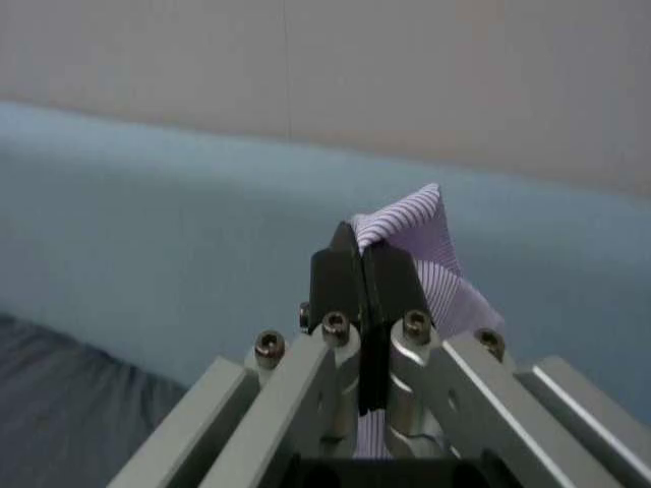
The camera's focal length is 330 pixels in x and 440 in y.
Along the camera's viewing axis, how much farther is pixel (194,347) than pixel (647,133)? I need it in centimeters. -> 21.1 cm
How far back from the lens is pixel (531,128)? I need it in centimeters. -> 44.5 cm
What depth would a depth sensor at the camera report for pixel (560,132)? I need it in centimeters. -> 43.6 cm
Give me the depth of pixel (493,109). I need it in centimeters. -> 45.2 cm
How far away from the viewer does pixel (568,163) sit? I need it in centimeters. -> 44.4 cm
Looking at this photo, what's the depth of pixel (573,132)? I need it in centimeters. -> 43.2 cm
